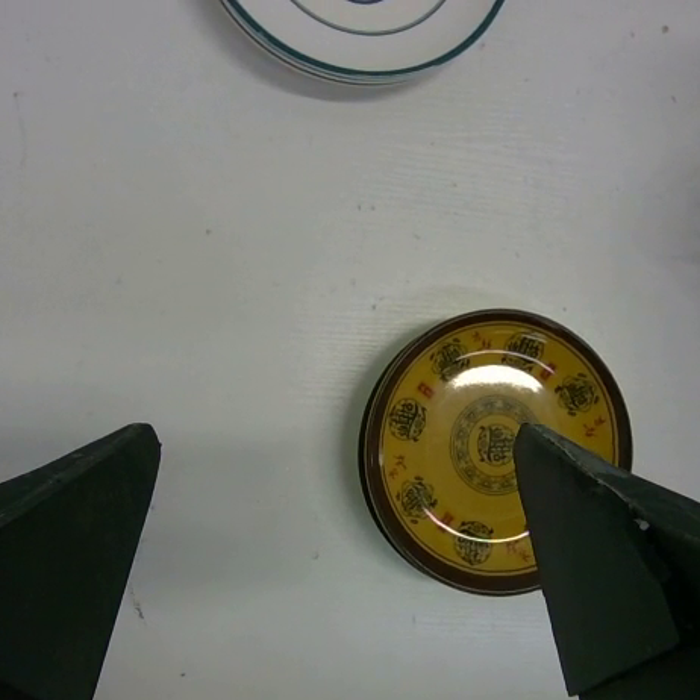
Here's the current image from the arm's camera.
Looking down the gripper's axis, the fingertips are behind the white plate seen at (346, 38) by 26.4 centimeters.
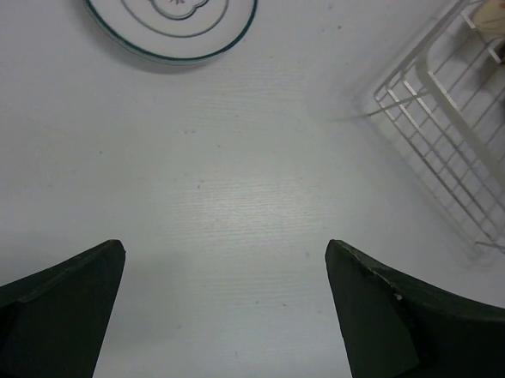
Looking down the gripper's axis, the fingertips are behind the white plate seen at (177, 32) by 26.5 centimeters.
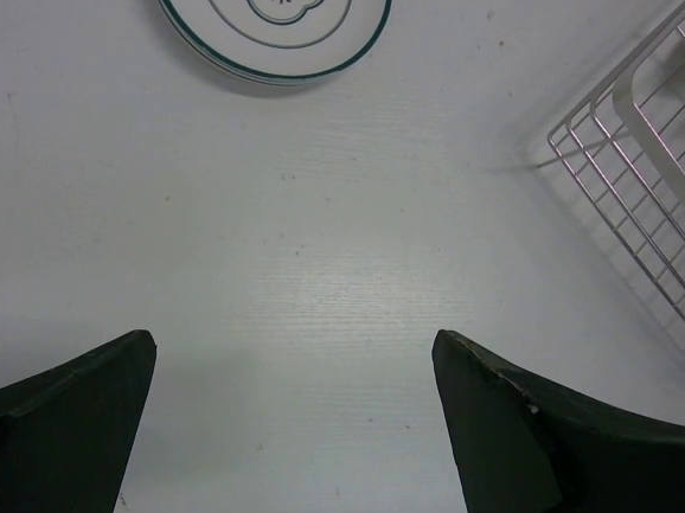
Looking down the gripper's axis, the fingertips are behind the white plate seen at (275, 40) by 27.0 centimeters.
